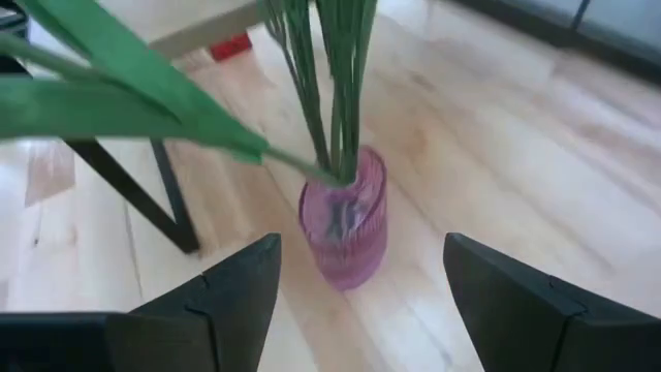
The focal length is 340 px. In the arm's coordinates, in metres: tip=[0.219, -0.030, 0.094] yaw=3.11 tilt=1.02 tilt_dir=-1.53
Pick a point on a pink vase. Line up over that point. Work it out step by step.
Pink vase: pixel (343, 218)
Where the gripper would land: (371, 336)
Error right in the picture: about -0.010 m
Error up in the picture: about 0.042 m
Picture right, in the arm's axes = (cos(yaw), sin(yaw)) = (cos(3.11), sin(3.11)) = (-1.000, 0.032)
Picture up, in the arm's axes = (-sin(yaw), cos(yaw)) = (-0.032, -1.000)
Move = error right * picture right + error up * picture up = -0.010 * (-1.000, 0.032) + 0.042 * (-0.032, -1.000) = (0.009, -0.042) m
Goal = tip + move = (0.219, -0.030) + (0.009, -0.042) = (0.228, -0.072) m
Length of the move = sqrt(0.009^2 + (-0.042)^2) = 0.043 m
Lined up before the move (within 0.02 m)? 0.043 >= 0.02, so no
